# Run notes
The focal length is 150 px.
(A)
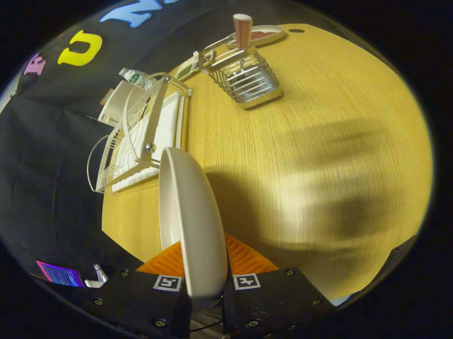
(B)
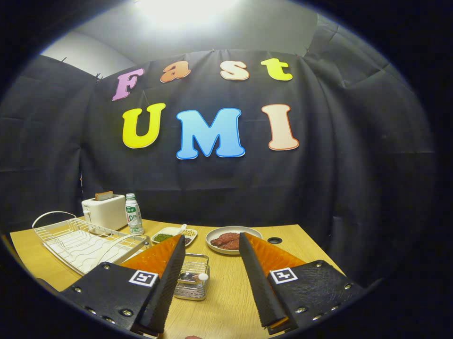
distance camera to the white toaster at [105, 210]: 17.2 inches
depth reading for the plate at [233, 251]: 15.4 inches
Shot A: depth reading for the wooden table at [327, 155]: 5.0 inches
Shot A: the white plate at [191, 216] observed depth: 3.1 inches
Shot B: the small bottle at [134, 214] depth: 19.2 inches
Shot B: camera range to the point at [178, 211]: 29.8 inches
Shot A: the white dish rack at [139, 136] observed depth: 15.6 inches
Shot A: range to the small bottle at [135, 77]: 13.7 inches
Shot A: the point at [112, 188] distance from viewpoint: 16.9 inches
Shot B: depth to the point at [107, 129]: 30.3 inches
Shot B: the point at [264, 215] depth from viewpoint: 29.3 inches
